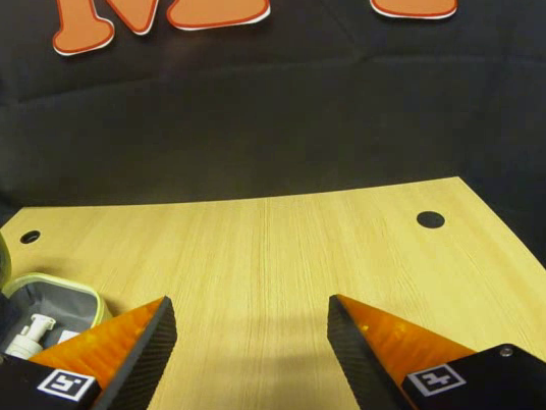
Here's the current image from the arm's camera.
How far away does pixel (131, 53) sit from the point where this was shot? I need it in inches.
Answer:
Roughly 17.0 in from the viewpoint.
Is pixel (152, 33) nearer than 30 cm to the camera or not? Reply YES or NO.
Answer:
NO.
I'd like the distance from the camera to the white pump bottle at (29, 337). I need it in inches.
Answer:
It's about 13.5 in away.
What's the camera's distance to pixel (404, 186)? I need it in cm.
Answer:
About 67.0 cm.
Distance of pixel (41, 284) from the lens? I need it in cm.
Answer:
The depth is 40.9 cm.
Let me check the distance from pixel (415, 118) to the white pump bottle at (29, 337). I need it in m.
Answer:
roughly 0.762 m
